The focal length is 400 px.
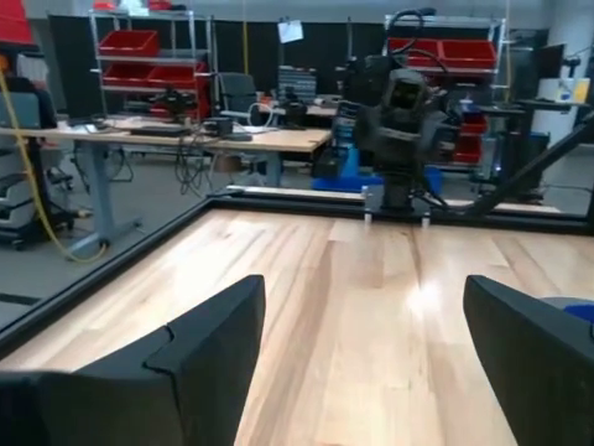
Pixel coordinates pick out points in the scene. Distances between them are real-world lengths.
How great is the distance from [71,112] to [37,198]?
10.772ft

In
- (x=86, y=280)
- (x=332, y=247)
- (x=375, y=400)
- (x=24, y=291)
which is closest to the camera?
(x=375, y=400)

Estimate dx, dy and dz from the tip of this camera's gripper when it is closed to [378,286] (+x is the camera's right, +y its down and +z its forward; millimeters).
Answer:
(88, 64, 413)

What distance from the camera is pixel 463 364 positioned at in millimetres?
372

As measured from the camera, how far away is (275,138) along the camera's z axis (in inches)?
93.48

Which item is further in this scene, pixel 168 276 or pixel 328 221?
pixel 328 221

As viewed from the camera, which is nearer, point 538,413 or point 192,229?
point 538,413

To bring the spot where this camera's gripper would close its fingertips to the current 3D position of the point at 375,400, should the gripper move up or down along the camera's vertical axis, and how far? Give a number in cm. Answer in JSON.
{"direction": "down", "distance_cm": 13.0}

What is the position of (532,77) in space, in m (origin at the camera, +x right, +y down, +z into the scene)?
(2.266, -1.400, 3.657)

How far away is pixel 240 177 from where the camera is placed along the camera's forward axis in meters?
3.643

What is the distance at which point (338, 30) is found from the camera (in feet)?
15.177

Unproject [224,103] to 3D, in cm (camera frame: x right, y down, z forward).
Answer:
(-65.0, -108.7, 372.5)

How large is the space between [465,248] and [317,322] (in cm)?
33.4

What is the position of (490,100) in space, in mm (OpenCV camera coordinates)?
(2106, -1326, 4184)

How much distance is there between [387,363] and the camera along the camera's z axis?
0.376 meters

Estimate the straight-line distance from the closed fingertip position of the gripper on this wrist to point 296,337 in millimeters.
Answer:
328

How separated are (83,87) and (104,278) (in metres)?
5.777

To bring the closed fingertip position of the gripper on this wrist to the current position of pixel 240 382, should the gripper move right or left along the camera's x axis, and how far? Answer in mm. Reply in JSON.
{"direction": "left", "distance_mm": 32}

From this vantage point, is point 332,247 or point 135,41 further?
point 135,41

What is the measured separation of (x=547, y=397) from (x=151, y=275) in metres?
0.546

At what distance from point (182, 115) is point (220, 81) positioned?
3.268ft

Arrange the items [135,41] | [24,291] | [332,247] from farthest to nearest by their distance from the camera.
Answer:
1. [135,41]
2. [24,291]
3. [332,247]

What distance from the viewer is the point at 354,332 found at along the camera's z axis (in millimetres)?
425

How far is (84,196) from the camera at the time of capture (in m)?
3.571

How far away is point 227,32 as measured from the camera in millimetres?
4992

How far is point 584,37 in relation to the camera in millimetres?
3669

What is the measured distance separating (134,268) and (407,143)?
0.426 meters
